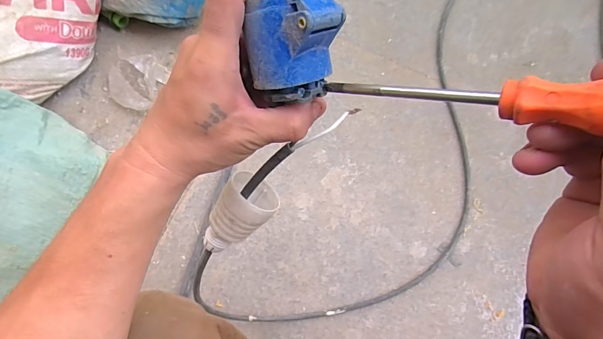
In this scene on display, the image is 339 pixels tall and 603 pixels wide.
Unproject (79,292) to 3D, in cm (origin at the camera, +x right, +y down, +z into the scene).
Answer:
(-13.0, 7.2, 21.6)

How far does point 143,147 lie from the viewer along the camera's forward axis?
22.6 cm

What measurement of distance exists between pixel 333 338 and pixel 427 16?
0.594 meters

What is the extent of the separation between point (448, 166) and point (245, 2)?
0.531 m

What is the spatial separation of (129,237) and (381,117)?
516 mm

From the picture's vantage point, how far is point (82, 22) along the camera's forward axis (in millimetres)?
629

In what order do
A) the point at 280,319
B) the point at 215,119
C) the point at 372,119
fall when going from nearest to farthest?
the point at 215,119, the point at 280,319, the point at 372,119

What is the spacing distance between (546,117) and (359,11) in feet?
1.988

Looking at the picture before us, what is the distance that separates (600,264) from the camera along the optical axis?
0.131 m

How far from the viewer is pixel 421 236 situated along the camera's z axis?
0.619 meters

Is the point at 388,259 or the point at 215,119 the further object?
the point at 388,259

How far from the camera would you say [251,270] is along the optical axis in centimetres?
61.7

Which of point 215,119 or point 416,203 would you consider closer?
point 215,119

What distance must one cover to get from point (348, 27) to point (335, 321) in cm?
52.2

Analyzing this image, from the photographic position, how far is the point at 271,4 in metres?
0.195

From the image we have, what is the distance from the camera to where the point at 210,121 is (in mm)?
215

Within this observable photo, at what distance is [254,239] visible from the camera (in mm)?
624

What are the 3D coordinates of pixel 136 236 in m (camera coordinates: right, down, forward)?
(-0.103, 0.042, 0.229)

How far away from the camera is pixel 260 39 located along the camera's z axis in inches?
8.02

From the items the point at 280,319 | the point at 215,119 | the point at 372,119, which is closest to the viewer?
the point at 215,119

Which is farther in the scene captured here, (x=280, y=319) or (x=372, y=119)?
(x=372, y=119)

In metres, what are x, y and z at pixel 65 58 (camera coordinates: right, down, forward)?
(-0.405, -0.192, 0.633)

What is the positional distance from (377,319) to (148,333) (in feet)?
1.376
